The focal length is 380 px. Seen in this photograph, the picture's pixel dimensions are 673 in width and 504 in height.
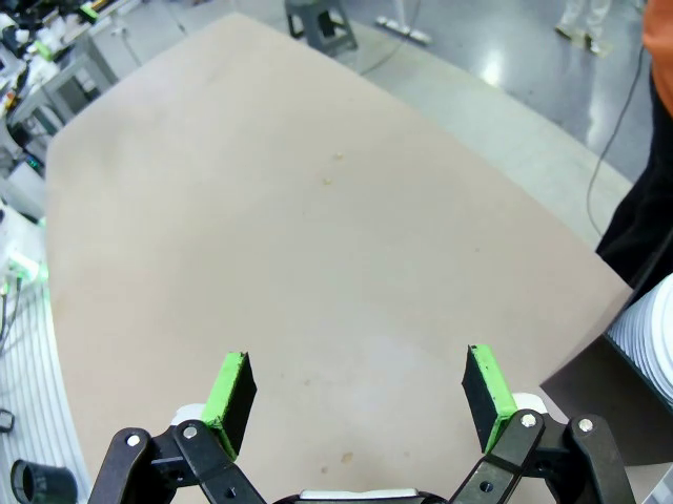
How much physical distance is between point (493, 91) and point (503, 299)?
188.1 centimetres

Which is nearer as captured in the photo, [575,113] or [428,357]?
[428,357]

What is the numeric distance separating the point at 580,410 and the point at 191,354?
14.87 inches

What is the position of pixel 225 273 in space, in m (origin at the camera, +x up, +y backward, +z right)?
(-0.014, -0.427, -0.127)

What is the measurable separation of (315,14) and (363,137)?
1.90 meters

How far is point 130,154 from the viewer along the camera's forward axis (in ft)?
1.98

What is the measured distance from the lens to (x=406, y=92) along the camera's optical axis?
76.44 inches

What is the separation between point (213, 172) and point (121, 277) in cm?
19.7

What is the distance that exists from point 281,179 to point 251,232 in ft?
0.28

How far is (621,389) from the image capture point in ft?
0.59

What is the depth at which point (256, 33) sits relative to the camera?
733 millimetres

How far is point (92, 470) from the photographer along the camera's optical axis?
0.34 m

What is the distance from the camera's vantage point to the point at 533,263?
35.0cm

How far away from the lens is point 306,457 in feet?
1.02

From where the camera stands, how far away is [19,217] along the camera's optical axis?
0.67 meters

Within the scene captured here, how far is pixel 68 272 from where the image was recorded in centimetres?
49.9

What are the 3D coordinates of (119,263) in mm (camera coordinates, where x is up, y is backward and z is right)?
(-3, -478, -304)

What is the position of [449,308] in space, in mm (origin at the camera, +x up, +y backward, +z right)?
(-45, -350, 107)

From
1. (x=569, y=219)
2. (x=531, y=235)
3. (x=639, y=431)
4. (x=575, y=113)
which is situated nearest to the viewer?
(x=639, y=431)

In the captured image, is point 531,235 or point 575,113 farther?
point 575,113

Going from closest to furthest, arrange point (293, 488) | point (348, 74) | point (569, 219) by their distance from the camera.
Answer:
point (293, 488)
point (348, 74)
point (569, 219)

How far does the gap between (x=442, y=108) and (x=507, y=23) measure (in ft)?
3.79

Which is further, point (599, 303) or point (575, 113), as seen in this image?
point (575, 113)
